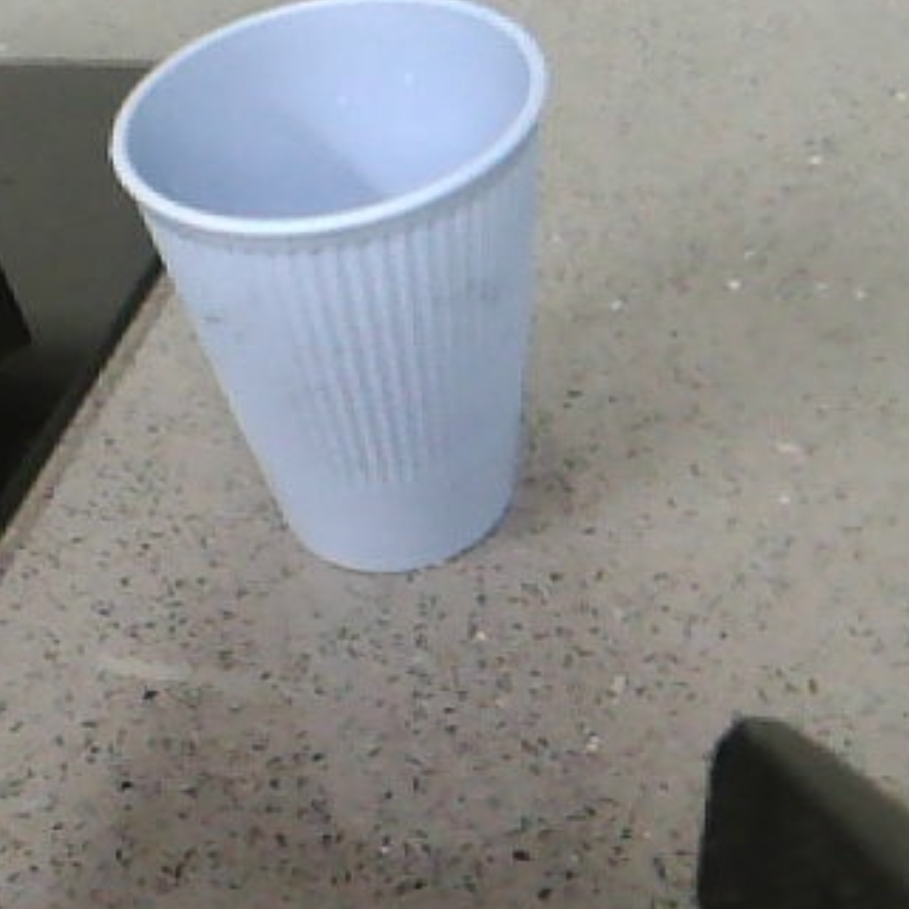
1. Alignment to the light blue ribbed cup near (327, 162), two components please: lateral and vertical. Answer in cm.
Right by 0.8 cm and up by 2.4 cm
